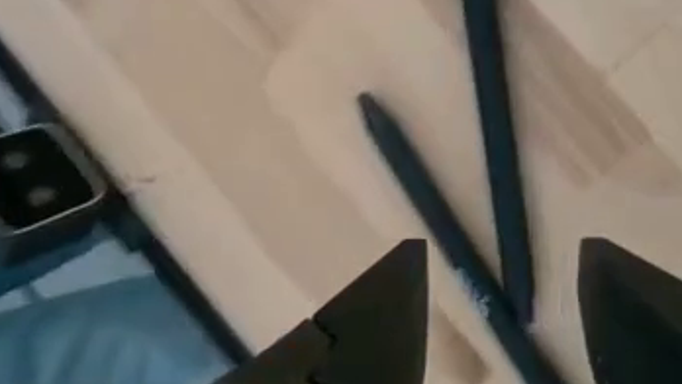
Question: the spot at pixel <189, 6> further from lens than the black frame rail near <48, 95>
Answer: No

